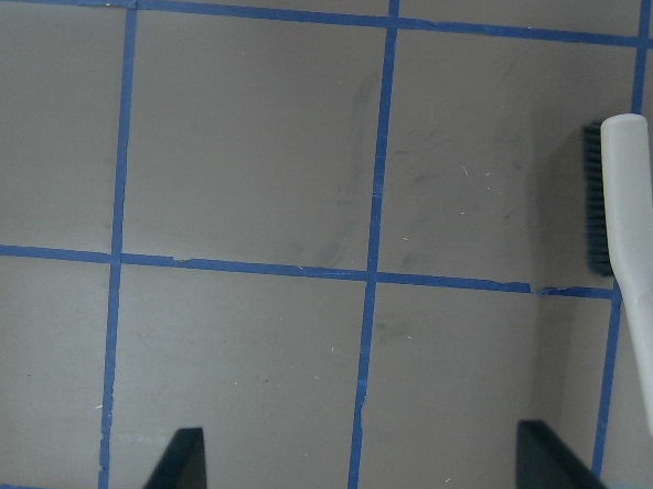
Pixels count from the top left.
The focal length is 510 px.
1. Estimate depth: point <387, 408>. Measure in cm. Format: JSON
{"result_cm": 49.3}
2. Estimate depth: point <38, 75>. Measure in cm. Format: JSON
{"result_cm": 47.0}
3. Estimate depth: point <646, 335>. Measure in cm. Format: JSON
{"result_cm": 42.7}
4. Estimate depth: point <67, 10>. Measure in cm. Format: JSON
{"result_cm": 46.7}
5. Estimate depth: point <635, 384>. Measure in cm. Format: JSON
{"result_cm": 49.7}
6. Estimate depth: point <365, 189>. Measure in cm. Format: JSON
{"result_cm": 48.1}
